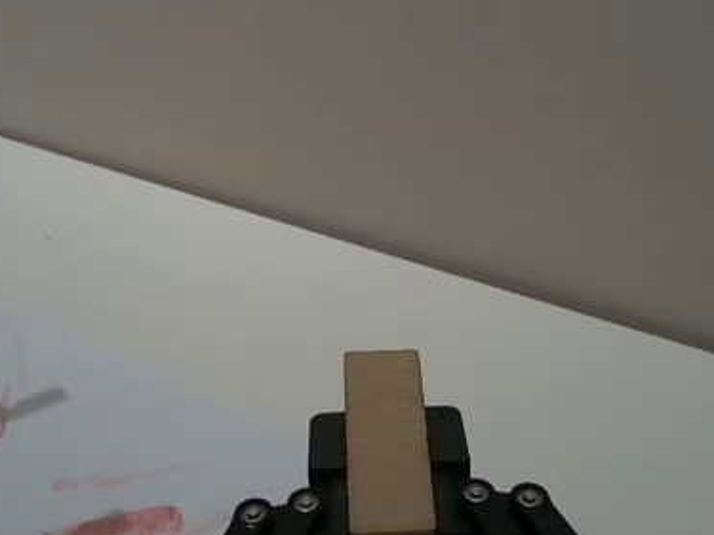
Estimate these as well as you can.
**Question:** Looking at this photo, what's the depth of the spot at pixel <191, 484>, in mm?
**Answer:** Looking through the camera, the spot at pixel <191, 484> is about 303 mm away.

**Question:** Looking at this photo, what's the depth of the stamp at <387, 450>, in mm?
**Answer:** Looking through the camera, the stamp at <387, 450> is about 152 mm away.

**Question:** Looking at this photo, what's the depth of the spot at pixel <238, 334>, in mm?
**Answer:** Looking through the camera, the spot at pixel <238, 334> is about 382 mm away.

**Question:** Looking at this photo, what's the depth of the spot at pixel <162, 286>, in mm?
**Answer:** Looking through the camera, the spot at pixel <162, 286> is about 414 mm away.

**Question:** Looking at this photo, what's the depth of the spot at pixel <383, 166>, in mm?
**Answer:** Looking through the camera, the spot at pixel <383, 166> is about 435 mm away.

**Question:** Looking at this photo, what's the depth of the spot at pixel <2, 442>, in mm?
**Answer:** Looking through the camera, the spot at pixel <2, 442> is about 320 mm away.

